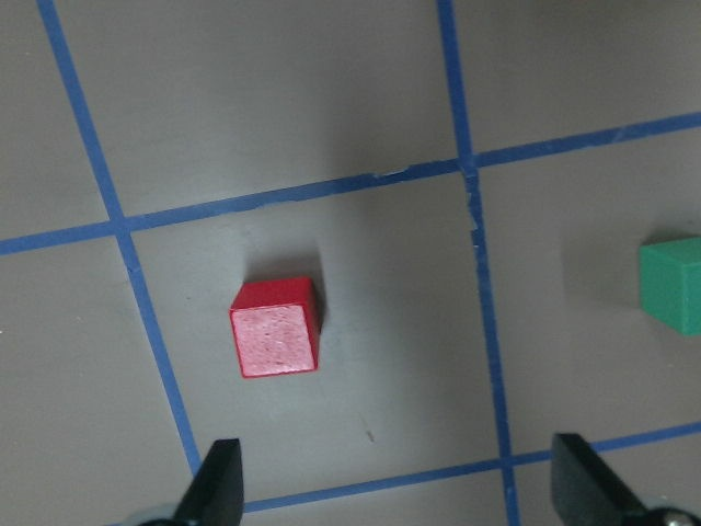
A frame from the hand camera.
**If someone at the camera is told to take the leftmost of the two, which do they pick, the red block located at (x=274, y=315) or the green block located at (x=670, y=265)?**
the red block

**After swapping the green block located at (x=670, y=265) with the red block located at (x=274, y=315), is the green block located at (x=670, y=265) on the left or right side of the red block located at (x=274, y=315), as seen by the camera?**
left

